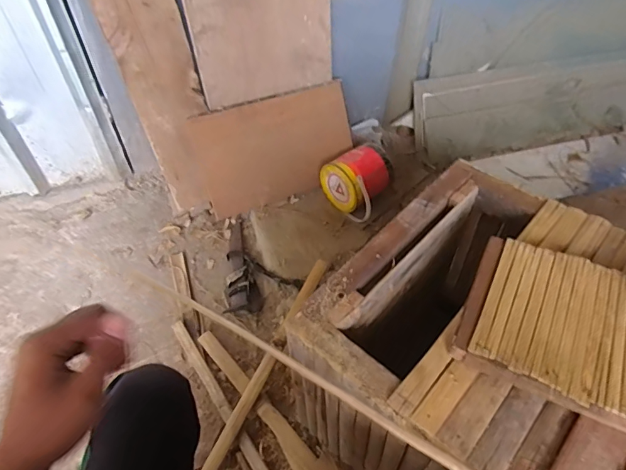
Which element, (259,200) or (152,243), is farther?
(259,200)

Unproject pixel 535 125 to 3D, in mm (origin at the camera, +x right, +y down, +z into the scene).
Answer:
(756, -370, 1474)

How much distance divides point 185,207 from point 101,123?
33.9 cm

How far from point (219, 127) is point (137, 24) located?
1.079ft

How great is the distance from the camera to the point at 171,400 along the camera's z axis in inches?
23.49

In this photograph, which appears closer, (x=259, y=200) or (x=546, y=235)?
(x=546, y=235)

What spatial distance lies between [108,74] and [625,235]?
4.360 feet

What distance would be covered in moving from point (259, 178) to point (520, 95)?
0.915 meters

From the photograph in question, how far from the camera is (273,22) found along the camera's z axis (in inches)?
45.09

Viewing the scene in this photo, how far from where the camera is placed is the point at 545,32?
55.12 inches

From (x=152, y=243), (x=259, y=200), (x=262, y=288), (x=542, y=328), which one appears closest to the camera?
(x=542, y=328)

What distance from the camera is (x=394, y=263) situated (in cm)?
68.5

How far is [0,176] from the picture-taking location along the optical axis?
4.247 ft

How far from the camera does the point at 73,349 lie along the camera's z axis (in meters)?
0.298

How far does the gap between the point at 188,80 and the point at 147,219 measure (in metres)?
0.430

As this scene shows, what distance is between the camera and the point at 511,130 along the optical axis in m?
1.454

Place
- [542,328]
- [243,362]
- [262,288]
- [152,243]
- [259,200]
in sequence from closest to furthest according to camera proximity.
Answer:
[542,328] < [243,362] < [262,288] < [152,243] < [259,200]

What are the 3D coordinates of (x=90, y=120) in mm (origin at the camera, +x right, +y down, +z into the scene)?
(-638, -329, 1244)

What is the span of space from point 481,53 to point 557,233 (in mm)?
904

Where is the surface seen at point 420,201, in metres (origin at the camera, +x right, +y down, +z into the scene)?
(0.187, -0.058, 0.754)

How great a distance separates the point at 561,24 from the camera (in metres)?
1.402

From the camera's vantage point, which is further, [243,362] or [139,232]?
[139,232]

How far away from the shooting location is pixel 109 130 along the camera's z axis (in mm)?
1295
